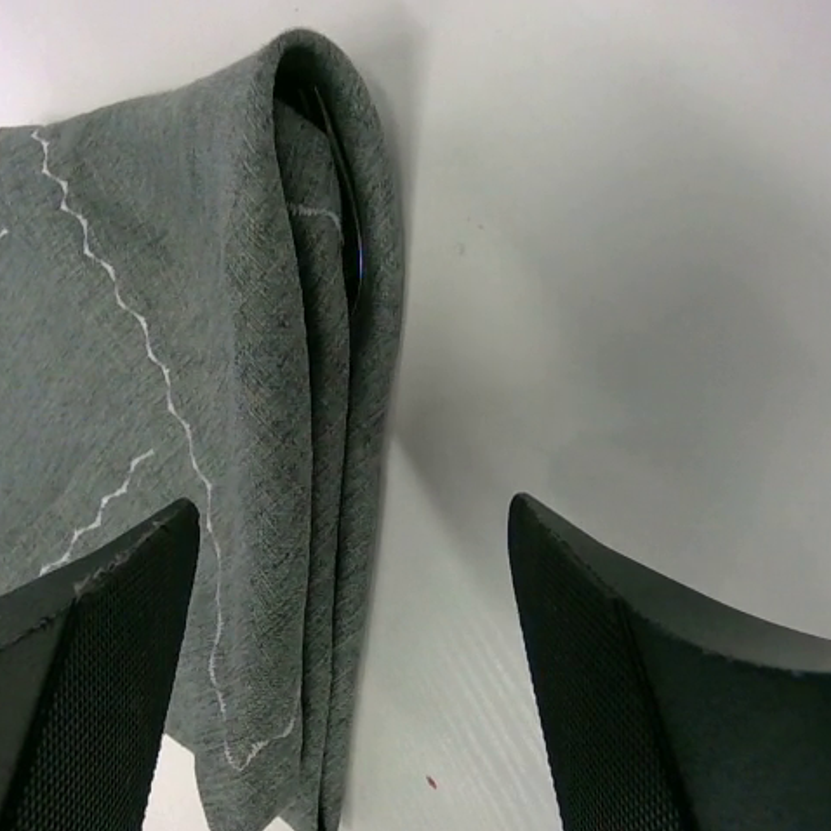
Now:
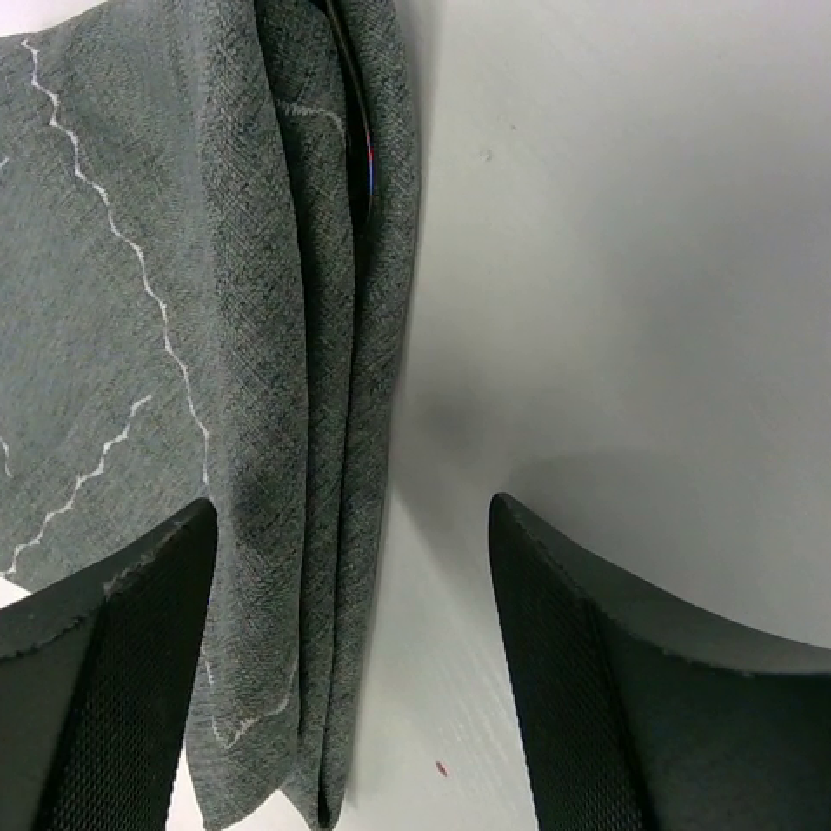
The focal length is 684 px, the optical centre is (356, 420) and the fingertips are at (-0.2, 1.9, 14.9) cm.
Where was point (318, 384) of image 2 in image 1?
[320, 439]
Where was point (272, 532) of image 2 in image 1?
[282, 569]
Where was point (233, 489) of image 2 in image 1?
[248, 532]
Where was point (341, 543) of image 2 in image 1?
[338, 580]
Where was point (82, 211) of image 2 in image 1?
[90, 285]
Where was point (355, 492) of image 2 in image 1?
[350, 534]
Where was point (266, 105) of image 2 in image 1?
[282, 209]
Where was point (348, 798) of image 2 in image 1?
[344, 819]
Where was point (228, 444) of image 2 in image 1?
[243, 492]
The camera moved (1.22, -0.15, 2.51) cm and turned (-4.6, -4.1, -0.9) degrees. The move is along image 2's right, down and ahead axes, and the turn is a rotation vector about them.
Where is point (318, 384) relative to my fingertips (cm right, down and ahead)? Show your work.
Match in image 1: (320, 439)
Lens distortion: small
Corrected for the turn = (320, 439) rotated by (4.6, 4.1, 0.9) degrees = (369, 384)
Shift in x = 369 - 318 = 51 px
Pixels from centre = 369 - 356 = 13 px
Depth = (focal length * move right - pixels from centre * move ahead) / shift = (684 * 1.22 - 13 * 2.51) / 51 = (834.48 - 32.63) / 51 = 801.85 / 51 = 15.7 cm
Right of the camera = (x - centre x) * depth / focal length = (318 - 356) * 15.7 / 684 = -0.9 cm
Down from the camera = (y - centre y) * depth / focal length = (384 - 420) * 15.7 / 684 = -0.8 cm
Offset = (right, down, depth) - fingertips = (-0.9, -0.8, 15.7) - (-0.2, 1.9, 14.9) = (-0.7, -2.7, 0.8) cm
Between the fingers? no
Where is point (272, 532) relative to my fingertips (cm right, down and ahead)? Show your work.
Match in image 1: (282, 569)
Lens distortion: small
Corrected for the turn = (282, 569) rotated by (4.6, 4.1, 0.9) degrees = (330, 511)
Shift in x = 330 - 272 = 58 px
Pixels from centre = 330 - 356 = -26 px
Depth = (focal length * move right - pixels from centre * move ahead) / shift = (684 * 1.22 - (-26) * 2.51) / 58 = (834.48 - (-65.26)) / 58 = 899.74 / 58 = 15.5 cm
Right of the camera = (x - centre x) * depth / focal length = (272 - 356) * 15.5 / 684 = -1.9 cm
Down from the camera = (y - centre y) * depth / focal length = (532 - 420) * 15.5 / 684 = 2.5 cm
Offset = (right, down, depth) - fingertips = (-1.9, 2.5, 15.5) - (-0.2, 1.9, 14.9) = (-1.7, 0.6, 0.6) cm
Between the fingers? yes
